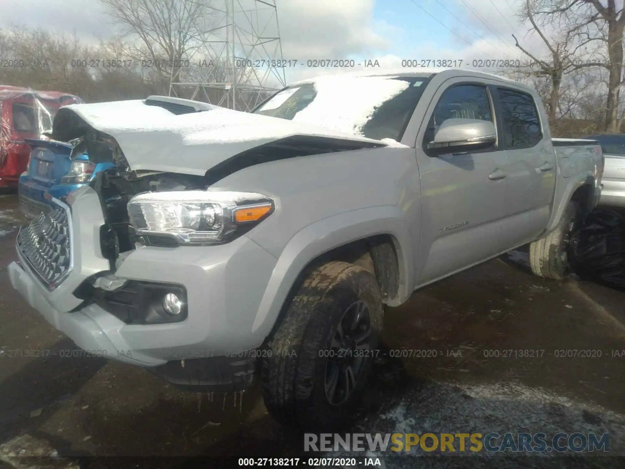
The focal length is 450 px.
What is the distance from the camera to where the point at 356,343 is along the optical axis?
233cm

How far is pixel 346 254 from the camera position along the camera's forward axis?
8.20 feet

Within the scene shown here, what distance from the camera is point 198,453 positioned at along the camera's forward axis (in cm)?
216

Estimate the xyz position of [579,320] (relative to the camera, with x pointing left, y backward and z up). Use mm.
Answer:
(-2235, -3799, -718)

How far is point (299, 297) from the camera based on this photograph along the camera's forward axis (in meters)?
2.04

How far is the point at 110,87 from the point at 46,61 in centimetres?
403

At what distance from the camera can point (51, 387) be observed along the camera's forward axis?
2648 millimetres

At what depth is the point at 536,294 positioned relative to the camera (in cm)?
438

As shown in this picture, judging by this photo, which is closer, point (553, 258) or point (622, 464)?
point (622, 464)

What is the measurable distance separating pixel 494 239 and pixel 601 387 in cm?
119

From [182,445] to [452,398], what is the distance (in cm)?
152

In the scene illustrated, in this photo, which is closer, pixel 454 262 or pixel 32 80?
pixel 454 262

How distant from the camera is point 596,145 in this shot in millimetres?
5047

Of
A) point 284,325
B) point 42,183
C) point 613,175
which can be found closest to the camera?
point 284,325

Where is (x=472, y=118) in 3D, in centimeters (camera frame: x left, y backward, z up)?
(-114, -324, 83)

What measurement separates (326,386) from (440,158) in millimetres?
1545

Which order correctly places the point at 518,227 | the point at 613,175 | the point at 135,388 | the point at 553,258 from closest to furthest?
the point at 135,388, the point at 518,227, the point at 553,258, the point at 613,175

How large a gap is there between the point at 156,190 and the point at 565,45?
2276 cm

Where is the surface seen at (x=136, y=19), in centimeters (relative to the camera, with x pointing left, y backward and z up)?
(969, -2505, 1188)

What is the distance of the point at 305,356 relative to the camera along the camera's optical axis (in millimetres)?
2008

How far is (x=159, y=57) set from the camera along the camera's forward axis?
79.9 ft

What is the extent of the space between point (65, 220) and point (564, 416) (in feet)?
9.20

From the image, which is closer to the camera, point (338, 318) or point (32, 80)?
point (338, 318)
